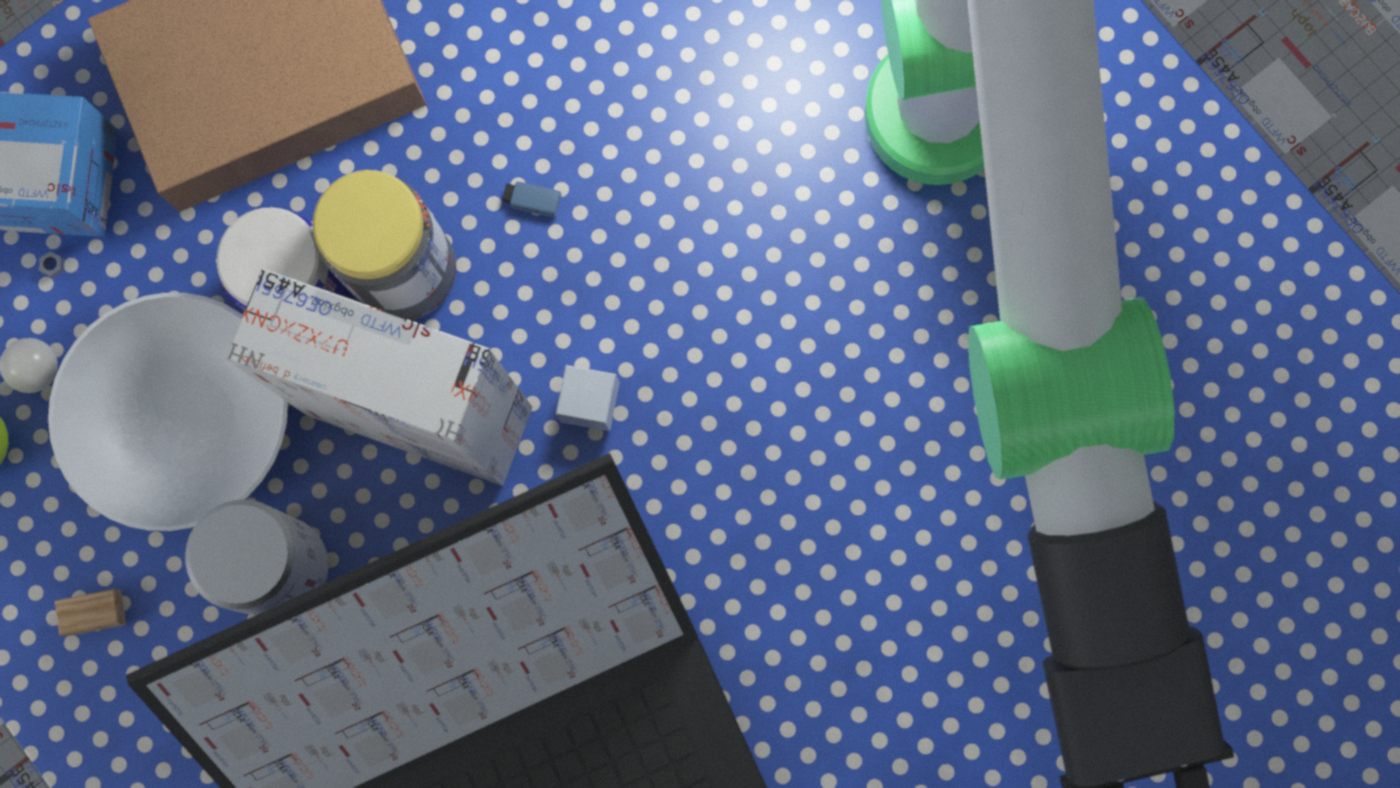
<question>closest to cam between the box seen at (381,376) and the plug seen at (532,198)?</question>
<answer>The box</answer>
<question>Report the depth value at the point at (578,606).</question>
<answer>Approximately 1.4 metres</answer>
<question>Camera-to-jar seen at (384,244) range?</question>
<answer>Approximately 1.3 metres</answer>
